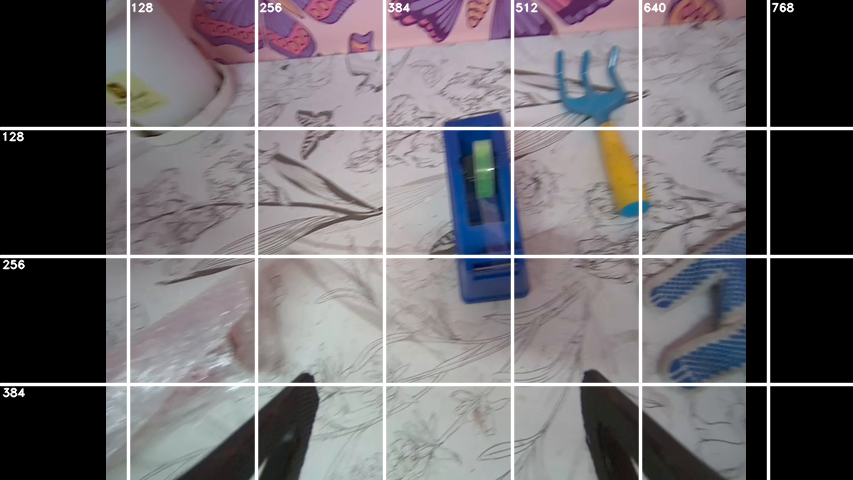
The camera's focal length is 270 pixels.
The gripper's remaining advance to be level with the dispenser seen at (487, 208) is 15.5 cm.
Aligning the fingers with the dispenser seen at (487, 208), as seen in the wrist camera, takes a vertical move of 0.4 cm up.
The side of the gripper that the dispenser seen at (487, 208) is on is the right.
